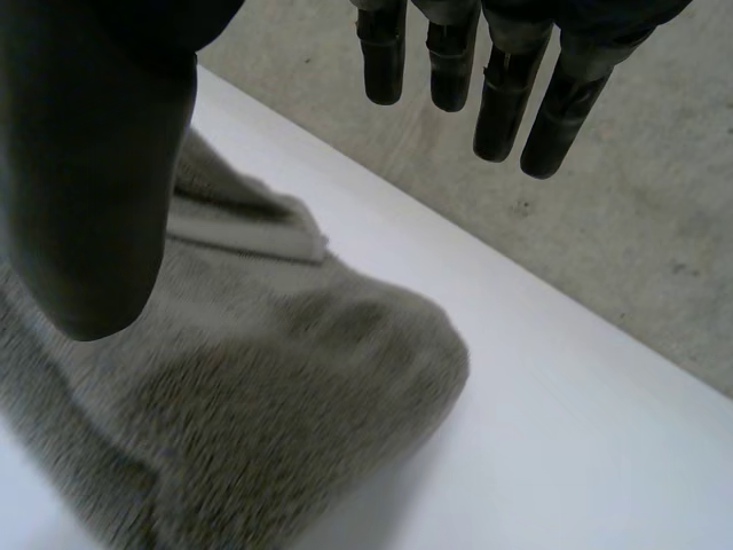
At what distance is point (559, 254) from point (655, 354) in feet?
0.573

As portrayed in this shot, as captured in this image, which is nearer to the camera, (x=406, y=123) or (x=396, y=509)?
(x=396, y=509)

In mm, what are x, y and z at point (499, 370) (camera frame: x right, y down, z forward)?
(123, 89, 404)

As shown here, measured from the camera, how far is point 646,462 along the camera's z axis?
1.265 ft

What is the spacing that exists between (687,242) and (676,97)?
17.4 centimetres

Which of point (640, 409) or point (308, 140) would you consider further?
point (308, 140)

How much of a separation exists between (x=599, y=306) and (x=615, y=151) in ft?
0.670

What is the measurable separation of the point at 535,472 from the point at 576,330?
26.3 cm

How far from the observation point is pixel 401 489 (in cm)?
27.1

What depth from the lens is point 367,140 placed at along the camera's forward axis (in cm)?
72.2

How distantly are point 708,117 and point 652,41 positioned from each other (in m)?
0.110

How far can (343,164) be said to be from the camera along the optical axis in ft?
2.287

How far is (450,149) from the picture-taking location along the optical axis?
66.3 cm

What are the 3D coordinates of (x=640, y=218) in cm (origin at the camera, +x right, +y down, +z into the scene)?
(35.4, -6.7, 57.0)

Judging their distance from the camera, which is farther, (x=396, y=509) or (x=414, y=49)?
(x=414, y=49)

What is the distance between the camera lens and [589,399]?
1.404ft

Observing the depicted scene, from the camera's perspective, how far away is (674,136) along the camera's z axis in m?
0.537

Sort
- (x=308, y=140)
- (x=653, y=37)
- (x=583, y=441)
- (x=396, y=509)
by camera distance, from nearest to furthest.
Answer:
(x=396, y=509)
(x=583, y=441)
(x=653, y=37)
(x=308, y=140)

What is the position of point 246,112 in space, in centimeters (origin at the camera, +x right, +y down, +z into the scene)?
(-18.6, -25.5, 72.4)

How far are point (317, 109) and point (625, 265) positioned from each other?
52.1 cm

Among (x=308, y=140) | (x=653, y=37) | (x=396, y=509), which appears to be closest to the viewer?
(x=396, y=509)

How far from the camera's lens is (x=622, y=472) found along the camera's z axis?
1.187 feet

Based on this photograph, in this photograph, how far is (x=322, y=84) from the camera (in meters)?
0.738
